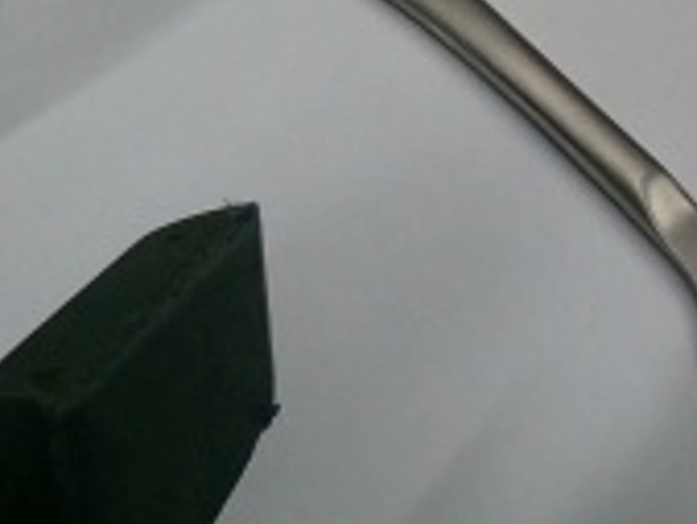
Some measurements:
Which is nearer to the camera, would you say: the surface at (620, 455) or the surface at (109, 233)?
The surface at (620, 455).

What is the Euclidean distance between the surface at (109, 233) and the surface at (146, 113), in centimetres?
About 2.8 cm.

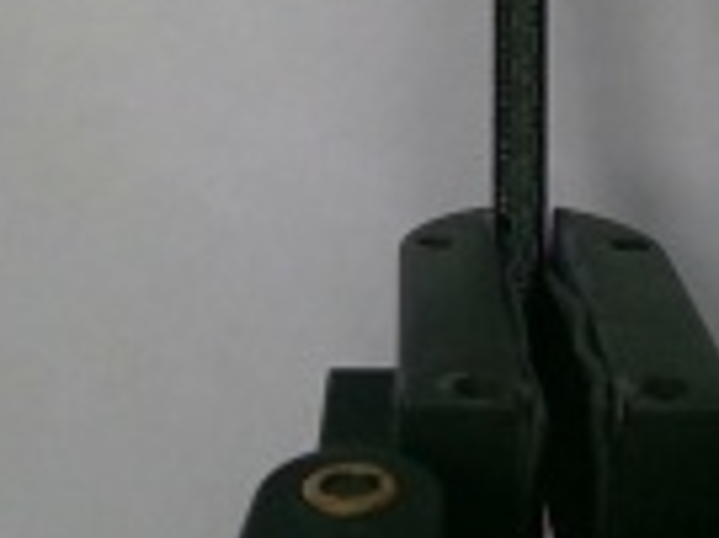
What is the Euclidean distance between the surface at (471, 476) and the surface at (34, 530), in centimetres?
About 7.4 cm.

